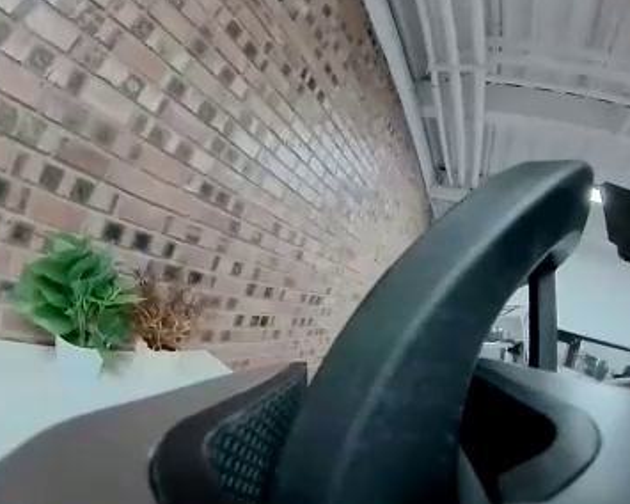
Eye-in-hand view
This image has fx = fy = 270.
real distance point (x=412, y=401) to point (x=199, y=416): 5.9 centimetres
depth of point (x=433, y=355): 6.4 centimetres
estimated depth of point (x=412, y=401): 6.4 centimetres
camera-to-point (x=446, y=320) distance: 6.5 centimetres
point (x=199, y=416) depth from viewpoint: 6.8 centimetres
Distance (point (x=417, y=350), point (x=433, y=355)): 0.5 centimetres
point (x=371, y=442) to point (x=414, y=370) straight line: 2.3 centimetres
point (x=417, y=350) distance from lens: 6.4 centimetres
